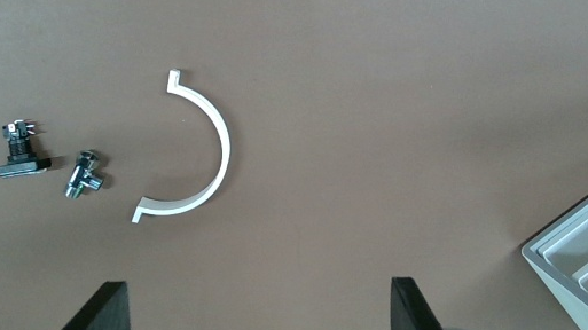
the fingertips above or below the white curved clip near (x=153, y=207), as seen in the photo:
below
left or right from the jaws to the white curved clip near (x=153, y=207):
left
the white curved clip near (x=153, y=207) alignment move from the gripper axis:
left 6 in / down 3 in
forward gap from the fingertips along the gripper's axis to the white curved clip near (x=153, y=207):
15 in
